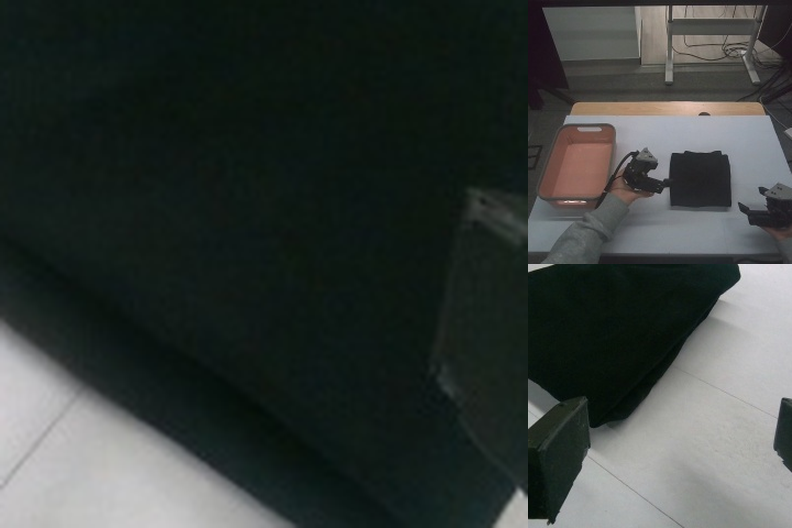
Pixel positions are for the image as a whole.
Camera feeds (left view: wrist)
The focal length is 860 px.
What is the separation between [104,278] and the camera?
16.4cm

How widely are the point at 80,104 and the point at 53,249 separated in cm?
3.4

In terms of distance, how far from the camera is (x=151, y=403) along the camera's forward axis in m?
0.169

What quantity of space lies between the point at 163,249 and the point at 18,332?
0.117ft

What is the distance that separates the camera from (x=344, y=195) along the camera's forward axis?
18.8cm

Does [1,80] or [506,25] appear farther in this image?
[506,25]

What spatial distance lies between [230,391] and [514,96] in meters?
0.102

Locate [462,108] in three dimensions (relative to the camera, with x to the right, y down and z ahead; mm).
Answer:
(43, -35, 210)

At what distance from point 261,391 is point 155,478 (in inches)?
1.19

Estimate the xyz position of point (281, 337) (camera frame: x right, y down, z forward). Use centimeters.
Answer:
(0.3, 1.4, 16.3)

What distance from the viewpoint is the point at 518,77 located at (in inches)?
8.54

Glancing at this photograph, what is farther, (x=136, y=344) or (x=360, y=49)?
(x=360, y=49)

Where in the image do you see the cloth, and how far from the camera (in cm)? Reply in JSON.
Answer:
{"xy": [278, 148], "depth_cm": 18.9}

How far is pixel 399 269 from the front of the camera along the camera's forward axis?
0.595 ft

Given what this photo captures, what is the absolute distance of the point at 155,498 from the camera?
165 mm

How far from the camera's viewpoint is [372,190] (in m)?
0.191

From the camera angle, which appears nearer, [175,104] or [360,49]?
[175,104]

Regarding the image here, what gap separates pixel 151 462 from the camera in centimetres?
16.8
